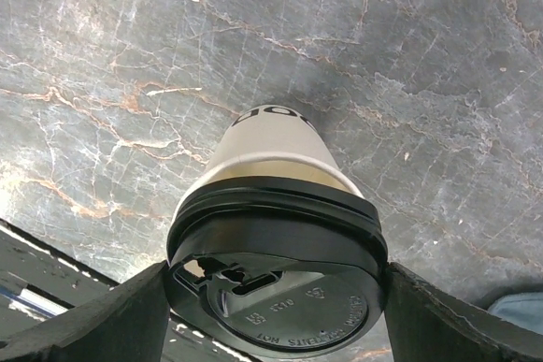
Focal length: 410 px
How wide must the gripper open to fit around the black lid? 6.9 cm
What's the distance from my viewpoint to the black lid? 12.1 cm
